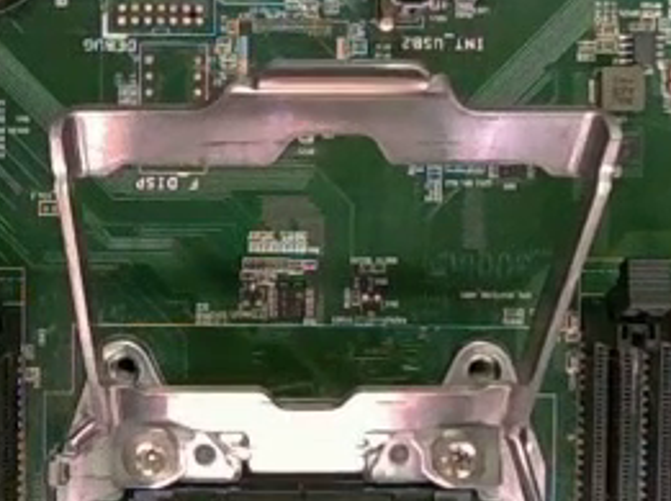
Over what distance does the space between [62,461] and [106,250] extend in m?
0.03

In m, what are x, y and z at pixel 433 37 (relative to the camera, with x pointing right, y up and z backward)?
(0.015, 0.033, -0.161)

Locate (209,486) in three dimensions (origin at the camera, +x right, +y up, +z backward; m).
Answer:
(-0.020, -0.036, -0.156)

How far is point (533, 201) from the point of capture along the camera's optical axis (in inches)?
6.41

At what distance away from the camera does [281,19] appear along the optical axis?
0.519 feet

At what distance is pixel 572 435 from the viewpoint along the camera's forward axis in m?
0.16

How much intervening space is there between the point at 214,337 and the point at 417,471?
0.123 feet

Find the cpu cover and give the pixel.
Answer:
(335, 106)

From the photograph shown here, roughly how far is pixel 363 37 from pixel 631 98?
0.139 ft

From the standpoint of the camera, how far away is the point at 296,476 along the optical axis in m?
0.16

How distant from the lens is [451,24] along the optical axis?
0.16 m

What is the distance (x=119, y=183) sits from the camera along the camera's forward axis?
157mm

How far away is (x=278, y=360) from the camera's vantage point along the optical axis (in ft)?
0.52

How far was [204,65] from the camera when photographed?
0.516ft

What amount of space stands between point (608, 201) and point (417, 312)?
0.115 ft
